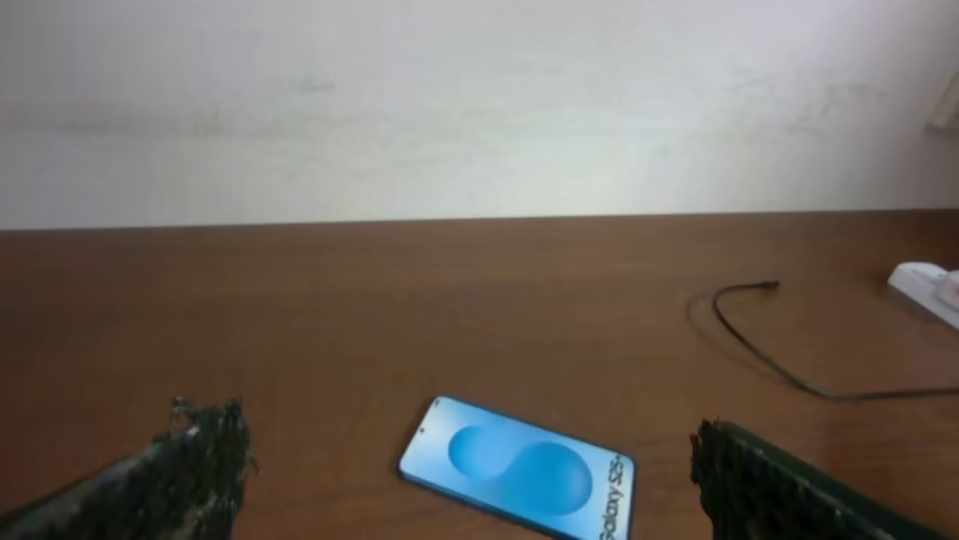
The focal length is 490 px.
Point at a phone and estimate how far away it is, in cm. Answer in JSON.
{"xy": [537, 477], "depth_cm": 33.7}
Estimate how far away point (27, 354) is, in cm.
40.8
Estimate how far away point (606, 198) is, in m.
0.690
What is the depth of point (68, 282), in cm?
49.3
